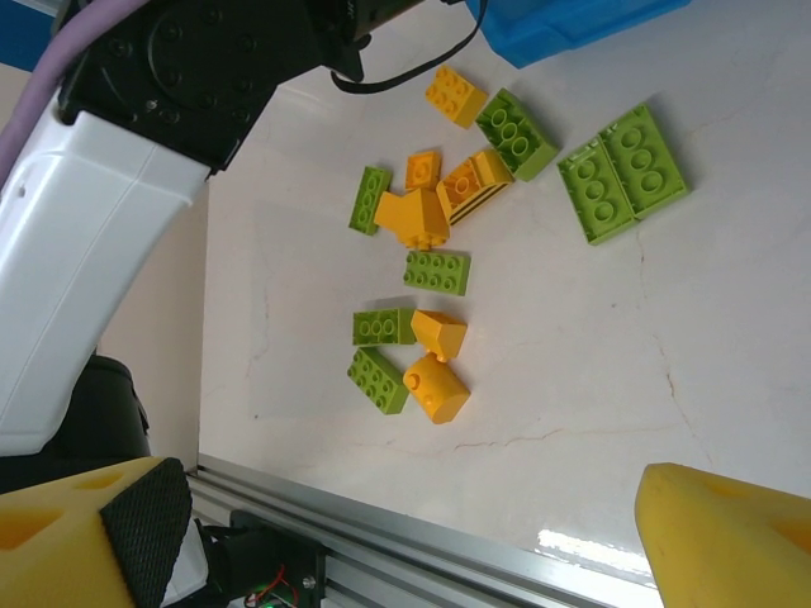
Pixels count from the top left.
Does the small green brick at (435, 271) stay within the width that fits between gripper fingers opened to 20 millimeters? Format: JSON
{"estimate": false}
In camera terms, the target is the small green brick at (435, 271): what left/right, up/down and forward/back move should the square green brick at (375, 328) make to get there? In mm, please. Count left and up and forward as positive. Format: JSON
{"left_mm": -51, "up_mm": 49, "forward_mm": -34}
